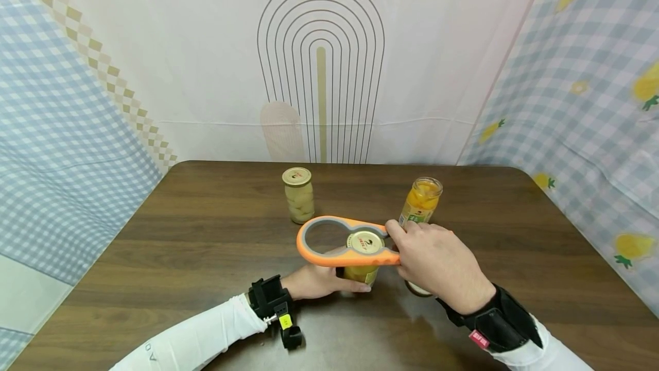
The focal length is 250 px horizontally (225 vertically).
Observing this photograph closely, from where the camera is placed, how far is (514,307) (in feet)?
0.87

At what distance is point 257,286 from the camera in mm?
369

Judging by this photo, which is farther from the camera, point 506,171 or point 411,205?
point 506,171

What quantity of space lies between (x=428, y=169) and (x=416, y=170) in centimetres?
3.9

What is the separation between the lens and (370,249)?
34.7 centimetres

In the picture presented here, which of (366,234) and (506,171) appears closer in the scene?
(366,234)

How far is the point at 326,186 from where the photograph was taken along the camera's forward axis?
2.126 ft

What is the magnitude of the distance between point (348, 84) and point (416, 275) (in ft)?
1.41

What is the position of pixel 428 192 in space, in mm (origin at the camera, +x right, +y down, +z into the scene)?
(187, 13, 452)

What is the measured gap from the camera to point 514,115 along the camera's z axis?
24.57 inches

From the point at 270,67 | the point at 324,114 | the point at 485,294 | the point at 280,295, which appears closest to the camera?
the point at 485,294

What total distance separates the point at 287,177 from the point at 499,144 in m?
0.61

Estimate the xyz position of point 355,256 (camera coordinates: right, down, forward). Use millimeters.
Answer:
(38, 104, 327)

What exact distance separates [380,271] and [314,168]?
360 mm

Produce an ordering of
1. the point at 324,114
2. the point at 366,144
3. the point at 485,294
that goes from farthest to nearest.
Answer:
the point at 366,144
the point at 324,114
the point at 485,294

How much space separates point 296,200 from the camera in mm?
493

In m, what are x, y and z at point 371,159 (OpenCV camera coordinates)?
(0.126, -0.083, 0.704)

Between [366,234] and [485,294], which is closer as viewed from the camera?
[485,294]

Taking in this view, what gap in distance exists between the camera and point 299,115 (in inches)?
23.14

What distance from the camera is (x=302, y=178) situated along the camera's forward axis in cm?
46.0

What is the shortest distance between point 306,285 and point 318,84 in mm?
434

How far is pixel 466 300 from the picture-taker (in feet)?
0.90

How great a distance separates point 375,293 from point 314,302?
0.359ft
